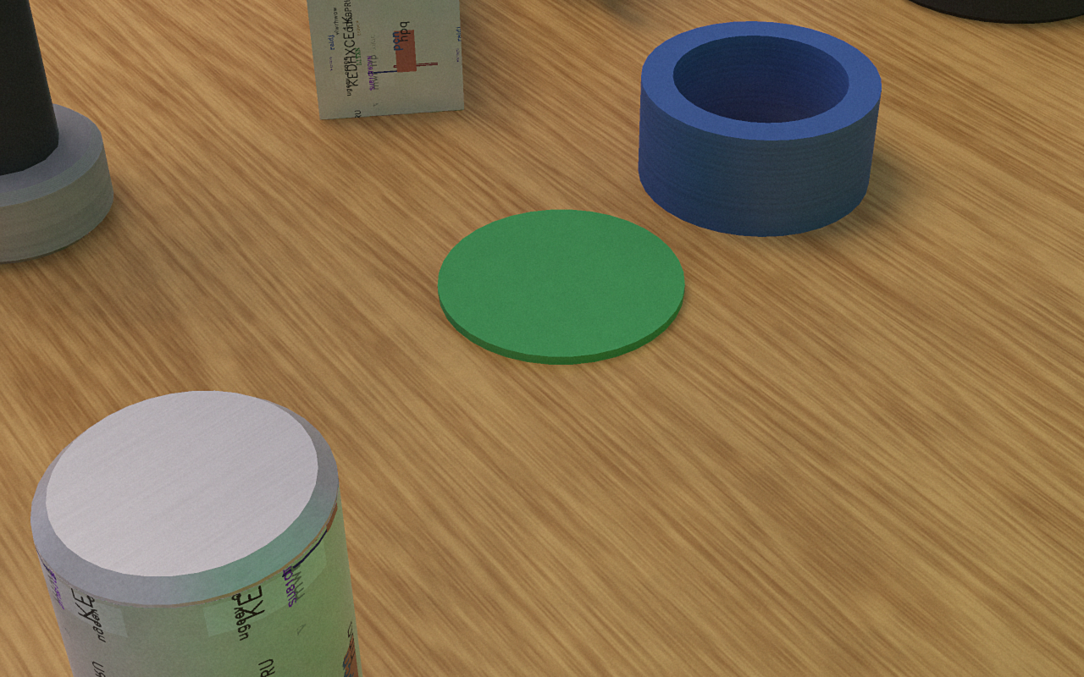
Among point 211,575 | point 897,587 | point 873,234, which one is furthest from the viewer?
point 873,234

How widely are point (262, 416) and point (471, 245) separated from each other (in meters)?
0.322

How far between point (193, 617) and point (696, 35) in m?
0.467

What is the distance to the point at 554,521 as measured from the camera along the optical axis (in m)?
0.558

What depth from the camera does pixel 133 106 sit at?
78.1 centimetres

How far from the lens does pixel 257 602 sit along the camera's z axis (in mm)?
334

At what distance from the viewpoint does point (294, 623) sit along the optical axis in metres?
0.346

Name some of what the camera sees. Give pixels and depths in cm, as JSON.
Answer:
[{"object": "coaster", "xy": [561, 287], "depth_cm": 65.7}]

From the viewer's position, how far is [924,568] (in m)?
0.539

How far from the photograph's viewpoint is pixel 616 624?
52.1 cm

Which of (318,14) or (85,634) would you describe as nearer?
(85,634)

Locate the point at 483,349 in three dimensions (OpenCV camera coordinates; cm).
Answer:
(-2.3, 0.4, 63.2)

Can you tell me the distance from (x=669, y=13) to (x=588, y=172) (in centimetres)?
16.0

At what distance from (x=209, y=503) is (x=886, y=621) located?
26.1 centimetres

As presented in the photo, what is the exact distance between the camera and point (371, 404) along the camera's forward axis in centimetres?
60.8

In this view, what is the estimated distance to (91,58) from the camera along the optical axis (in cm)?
81.8

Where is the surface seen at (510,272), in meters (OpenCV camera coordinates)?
(-0.013, -0.027, 0.665)

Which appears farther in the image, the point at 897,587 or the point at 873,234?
the point at 873,234
